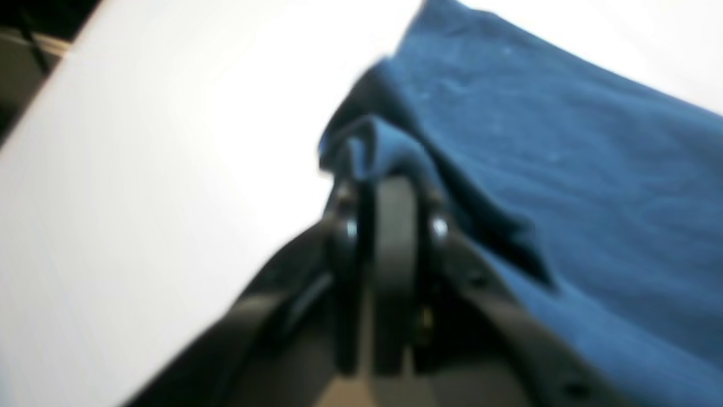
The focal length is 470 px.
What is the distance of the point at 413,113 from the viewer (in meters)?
0.273

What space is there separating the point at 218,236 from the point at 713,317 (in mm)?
271

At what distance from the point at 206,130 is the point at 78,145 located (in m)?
0.071

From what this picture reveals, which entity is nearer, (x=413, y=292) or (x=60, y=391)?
(x=413, y=292)

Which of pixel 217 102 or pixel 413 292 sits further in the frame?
pixel 217 102

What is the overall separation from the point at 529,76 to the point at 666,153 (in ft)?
0.309

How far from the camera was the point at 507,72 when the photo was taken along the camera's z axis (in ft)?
0.975

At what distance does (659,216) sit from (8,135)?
37.7 centimetres

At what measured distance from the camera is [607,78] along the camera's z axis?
29.9 centimetres

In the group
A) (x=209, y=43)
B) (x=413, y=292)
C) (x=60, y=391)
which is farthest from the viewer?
(x=209, y=43)

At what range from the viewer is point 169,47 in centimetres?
31.0

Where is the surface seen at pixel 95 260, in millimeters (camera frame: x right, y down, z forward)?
(-140, 30, 252)

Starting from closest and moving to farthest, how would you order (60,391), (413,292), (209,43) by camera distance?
(413,292) < (60,391) < (209,43)

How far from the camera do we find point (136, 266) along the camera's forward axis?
25.2 centimetres

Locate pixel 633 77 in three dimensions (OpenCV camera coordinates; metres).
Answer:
(0.185, -0.085, 0.320)

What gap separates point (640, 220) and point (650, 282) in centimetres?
3.6

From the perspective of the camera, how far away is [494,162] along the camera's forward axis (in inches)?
10.62

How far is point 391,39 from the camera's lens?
322mm

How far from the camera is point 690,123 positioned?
284 millimetres

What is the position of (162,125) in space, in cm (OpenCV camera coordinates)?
(-11.7, -4.5, 28.6)

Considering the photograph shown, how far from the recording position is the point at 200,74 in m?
0.302

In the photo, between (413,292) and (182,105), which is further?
(182,105)

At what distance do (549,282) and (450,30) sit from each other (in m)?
0.175
